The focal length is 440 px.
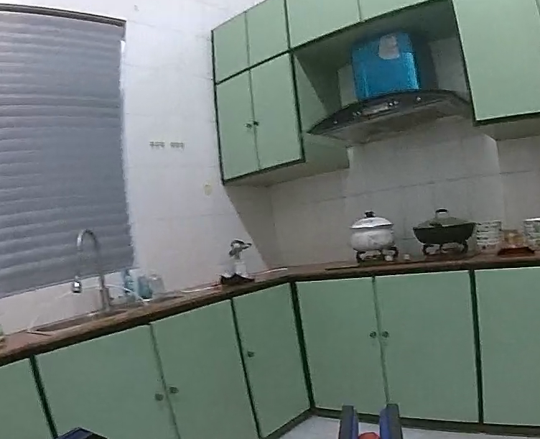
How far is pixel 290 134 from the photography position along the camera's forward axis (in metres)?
2.334

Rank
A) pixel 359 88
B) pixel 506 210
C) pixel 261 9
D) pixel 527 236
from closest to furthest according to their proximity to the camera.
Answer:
1. pixel 527 236
2. pixel 506 210
3. pixel 359 88
4. pixel 261 9

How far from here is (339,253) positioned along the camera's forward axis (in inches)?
104.90

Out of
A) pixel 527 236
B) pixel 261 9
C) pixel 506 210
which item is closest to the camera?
pixel 527 236

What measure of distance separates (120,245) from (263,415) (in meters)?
1.082

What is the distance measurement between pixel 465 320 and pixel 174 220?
1.581m

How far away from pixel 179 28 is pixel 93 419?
7.349 feet

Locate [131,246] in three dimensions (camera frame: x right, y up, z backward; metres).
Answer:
(-0.709, -0.111, -2.179)

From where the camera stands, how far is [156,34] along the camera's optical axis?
2455 millimetres

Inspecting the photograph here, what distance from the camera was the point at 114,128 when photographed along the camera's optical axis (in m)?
2.195

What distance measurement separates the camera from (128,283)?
2.107 meters

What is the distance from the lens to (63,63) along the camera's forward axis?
199.6cm

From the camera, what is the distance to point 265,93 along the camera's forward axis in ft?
8.023

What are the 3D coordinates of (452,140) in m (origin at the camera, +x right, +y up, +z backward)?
(0.940, 0.449, -2.189)

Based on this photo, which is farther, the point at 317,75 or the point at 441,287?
the point at 317,75

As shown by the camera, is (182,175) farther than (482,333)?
Yes

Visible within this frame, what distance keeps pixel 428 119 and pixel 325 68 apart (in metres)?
0.742

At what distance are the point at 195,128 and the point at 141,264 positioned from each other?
877mm

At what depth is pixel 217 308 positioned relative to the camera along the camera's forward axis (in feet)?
6.063

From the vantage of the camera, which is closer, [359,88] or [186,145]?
[359,88]

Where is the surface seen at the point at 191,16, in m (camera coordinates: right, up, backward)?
(-0.566, 1.332, -2.658)

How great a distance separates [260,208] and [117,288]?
116.5cm

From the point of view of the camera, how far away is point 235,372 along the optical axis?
1853 mm
